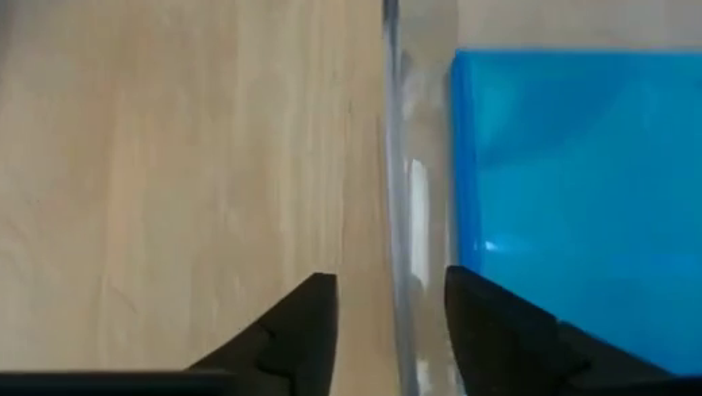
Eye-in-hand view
1. How far away does the spot at (118,6) sit from the point where this was shot? (in mm)
187 millimeters
2. The spot at (679,266) and the spot at (424,281): distance? (in mm)
98 millimeters
3. What is the distance between the camera and the spot at (424,281)? (in mm)
177 millimeters
4. I want to know how far the spot at (11,185) is from the spot at (61,269). (in mm)
40 millimeters
5. Camera-to-spot at (11,185) range? (in mm)
173 millimeters
6. does the spot at (178,158) exceed 78 millimeters in distance from the camera
Write 1 for yes and 0 for no.
1
7. For this image, determine the depth of the spot at (61,269). (in mm)
169 millimeters
